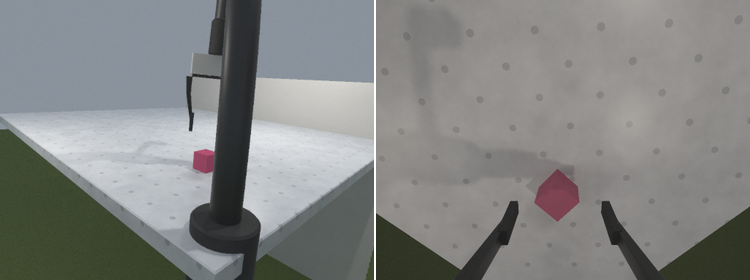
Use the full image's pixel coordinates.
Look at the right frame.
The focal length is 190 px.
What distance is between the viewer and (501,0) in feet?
0.677

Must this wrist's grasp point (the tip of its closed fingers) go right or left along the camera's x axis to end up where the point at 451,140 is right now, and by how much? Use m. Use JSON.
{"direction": "left", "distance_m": 0.146}

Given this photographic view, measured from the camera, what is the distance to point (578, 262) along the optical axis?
0.299m

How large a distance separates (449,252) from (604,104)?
1.087 feet

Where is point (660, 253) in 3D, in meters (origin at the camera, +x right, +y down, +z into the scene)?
(0.151, 0.177, 0.290)

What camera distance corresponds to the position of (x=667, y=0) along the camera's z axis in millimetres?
202

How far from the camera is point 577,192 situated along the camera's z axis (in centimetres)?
24.6

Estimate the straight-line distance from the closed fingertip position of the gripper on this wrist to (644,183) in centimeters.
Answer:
13.9

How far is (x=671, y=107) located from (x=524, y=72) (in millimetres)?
186

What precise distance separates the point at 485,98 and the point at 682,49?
0.241 m

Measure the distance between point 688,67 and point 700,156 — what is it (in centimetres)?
11.6

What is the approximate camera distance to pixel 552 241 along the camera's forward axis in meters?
0.289

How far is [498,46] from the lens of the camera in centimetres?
21.9

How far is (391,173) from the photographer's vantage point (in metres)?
0.266

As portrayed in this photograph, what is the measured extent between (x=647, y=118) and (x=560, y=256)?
0.248m

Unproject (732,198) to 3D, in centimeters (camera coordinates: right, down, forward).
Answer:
(23.8, 8.2, 26.2)

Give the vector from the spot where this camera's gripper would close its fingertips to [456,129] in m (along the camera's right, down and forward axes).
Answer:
(-0.137, -0.080, 0.063)

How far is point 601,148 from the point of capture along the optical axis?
0.814ft

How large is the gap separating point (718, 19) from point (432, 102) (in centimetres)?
34.9

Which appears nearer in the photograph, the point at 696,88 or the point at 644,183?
the point at 696,88

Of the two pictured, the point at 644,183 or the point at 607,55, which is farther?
the point at 644,183

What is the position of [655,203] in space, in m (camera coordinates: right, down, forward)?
(0.132, 0.090, 0.267)

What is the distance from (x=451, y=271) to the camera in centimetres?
129.4

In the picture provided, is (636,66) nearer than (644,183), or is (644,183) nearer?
(636,66)
